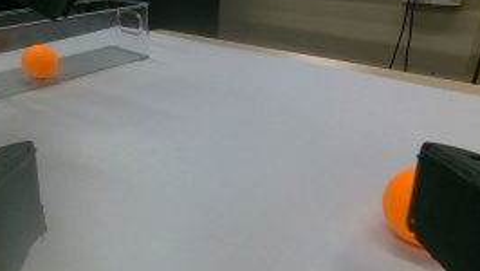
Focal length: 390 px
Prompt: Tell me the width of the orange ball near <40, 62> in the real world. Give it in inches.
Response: approx. 1.5 inches

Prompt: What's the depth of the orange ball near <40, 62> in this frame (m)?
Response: approx. 0.424 metres

